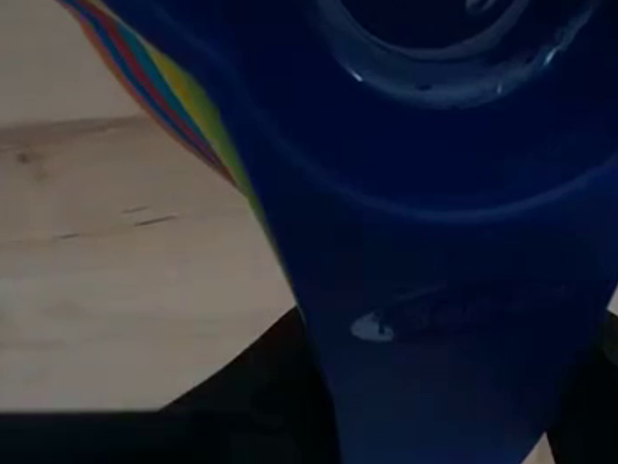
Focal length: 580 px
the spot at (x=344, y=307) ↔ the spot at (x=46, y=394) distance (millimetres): 168
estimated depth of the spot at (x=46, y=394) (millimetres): 204
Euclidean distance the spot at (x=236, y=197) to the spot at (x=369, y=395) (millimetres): 103
